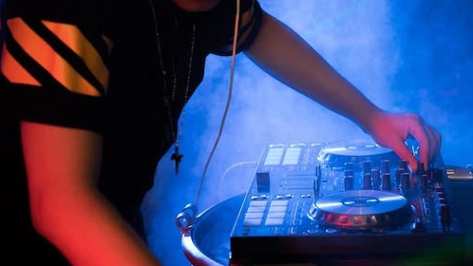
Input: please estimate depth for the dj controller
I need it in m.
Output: 1.29 m
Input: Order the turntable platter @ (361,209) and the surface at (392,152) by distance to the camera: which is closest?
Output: The turntable platter @ (361,209)
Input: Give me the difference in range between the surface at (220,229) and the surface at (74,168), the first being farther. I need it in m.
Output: 0.45 m
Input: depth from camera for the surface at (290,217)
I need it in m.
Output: 1.33 m
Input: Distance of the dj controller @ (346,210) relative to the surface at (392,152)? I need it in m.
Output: 0.35 m
